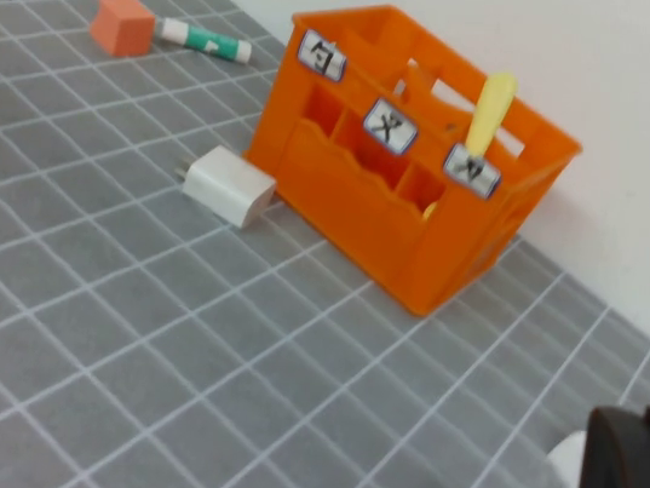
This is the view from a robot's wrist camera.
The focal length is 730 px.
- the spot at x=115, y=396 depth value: 37.9 centimetres
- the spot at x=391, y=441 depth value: 42.8 centimetres
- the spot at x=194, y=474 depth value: 36.3 centimetres
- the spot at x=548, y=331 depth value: 57.5 centimetres
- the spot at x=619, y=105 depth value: 59.6 centimetres
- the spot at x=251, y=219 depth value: 52.2 centimetres
